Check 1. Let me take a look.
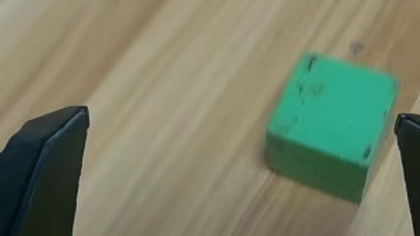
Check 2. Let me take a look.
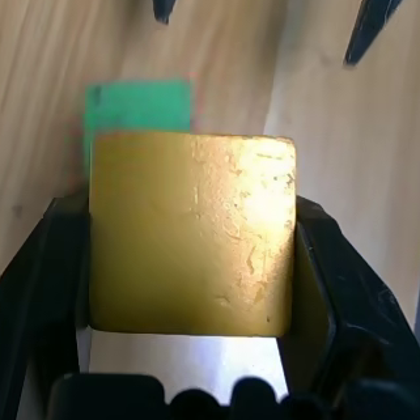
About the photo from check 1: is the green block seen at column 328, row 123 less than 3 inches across yes
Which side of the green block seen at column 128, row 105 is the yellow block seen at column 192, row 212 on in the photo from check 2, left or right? right
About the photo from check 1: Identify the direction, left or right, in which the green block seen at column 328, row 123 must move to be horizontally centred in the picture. left
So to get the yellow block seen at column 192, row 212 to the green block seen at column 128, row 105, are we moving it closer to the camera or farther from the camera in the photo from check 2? farther
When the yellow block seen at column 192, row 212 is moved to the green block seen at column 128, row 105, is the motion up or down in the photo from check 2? up
